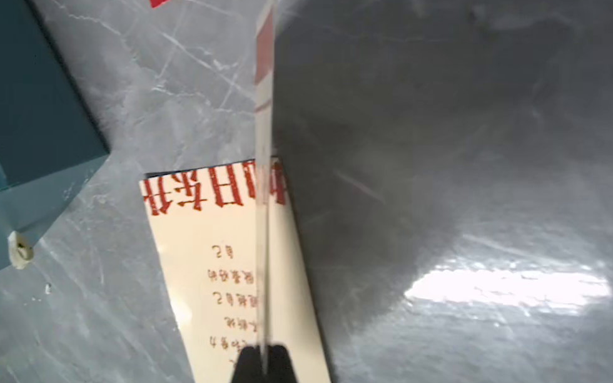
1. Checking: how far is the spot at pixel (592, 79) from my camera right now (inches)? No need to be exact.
5 in
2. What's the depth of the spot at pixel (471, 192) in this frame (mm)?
152 mm
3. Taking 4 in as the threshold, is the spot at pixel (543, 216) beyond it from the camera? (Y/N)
Y
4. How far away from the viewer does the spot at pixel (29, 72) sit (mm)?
218 mm
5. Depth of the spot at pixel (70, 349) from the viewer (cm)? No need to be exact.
33 cm
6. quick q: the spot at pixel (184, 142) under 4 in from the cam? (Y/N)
N
